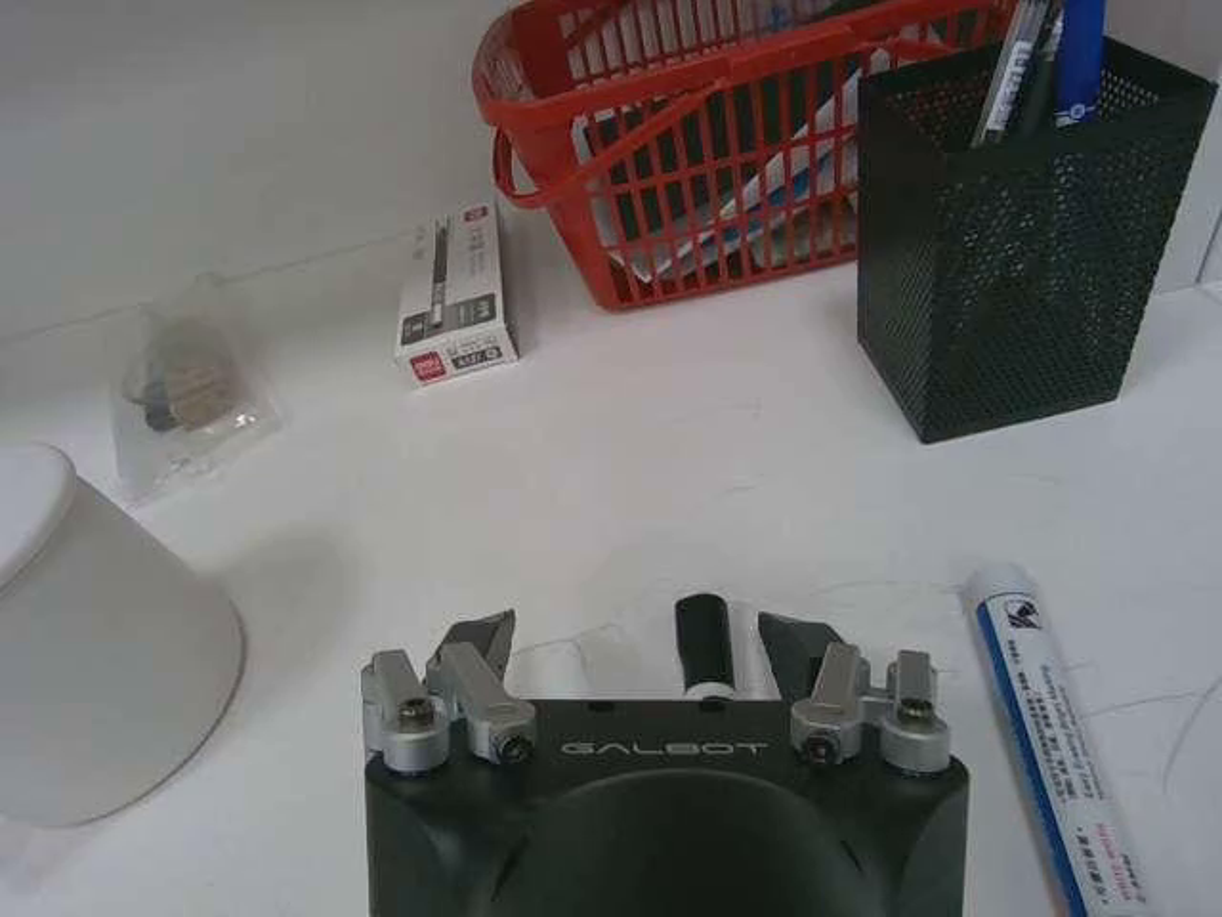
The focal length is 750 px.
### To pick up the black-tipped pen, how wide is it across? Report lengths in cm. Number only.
1.6

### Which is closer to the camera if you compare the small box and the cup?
cup

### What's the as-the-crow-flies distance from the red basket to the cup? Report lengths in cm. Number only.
28.8

